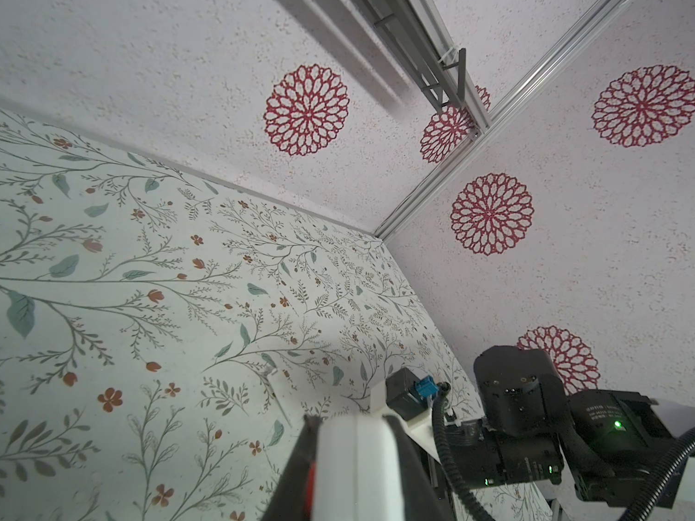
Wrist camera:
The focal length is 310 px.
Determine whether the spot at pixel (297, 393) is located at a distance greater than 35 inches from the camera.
no
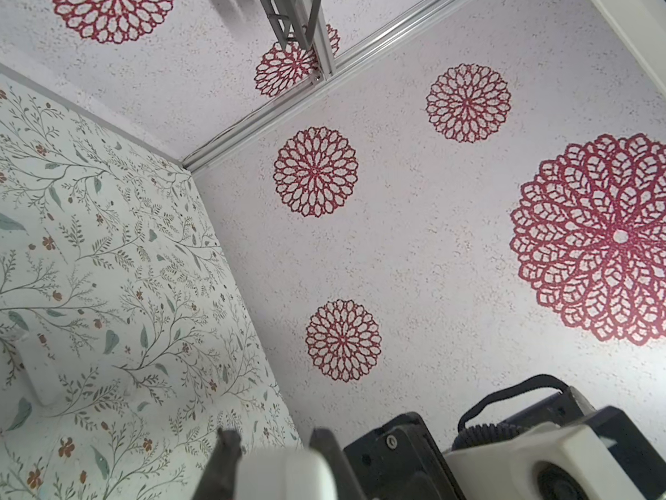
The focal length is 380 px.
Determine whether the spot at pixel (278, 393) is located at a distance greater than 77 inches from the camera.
no
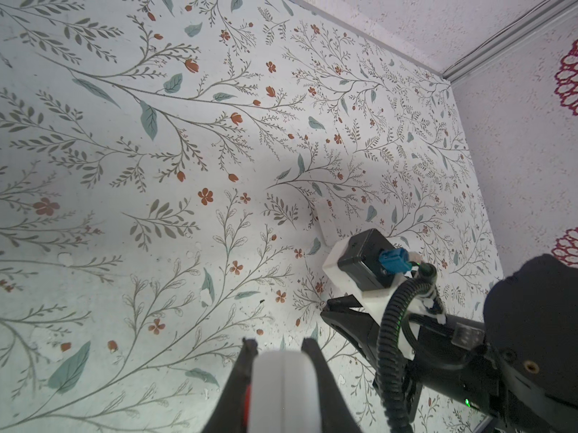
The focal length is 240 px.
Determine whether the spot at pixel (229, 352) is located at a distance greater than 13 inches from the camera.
no
